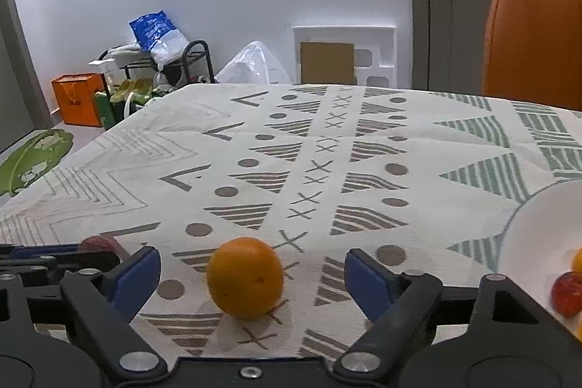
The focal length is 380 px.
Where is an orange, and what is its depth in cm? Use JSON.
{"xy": [245, 276], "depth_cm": 18.0}
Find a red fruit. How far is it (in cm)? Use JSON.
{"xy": [99, 245], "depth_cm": 20.4}
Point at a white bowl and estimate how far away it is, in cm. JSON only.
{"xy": [554, 206], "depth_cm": 17.1}
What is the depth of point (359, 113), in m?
0.376
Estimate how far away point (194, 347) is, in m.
0.181
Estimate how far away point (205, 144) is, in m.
0.365
